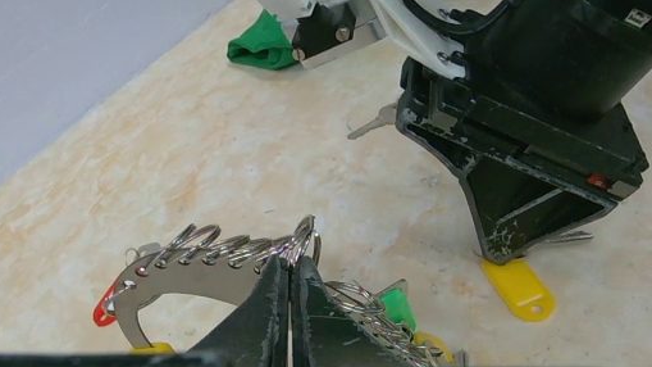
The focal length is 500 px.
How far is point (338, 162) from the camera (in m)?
0.39
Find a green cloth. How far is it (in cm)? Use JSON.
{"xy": [264, 49], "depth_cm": 50.6}
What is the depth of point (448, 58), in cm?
18.9
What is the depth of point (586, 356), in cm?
23.3
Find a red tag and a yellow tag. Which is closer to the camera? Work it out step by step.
Red tag: at (99, 318), depth ~ 35.3 cm
Yellow tag: at (515, 280), depth ~ 26.7 cm
Comparison: 26.7 < 35.3
Closer to the camera: yellow tag
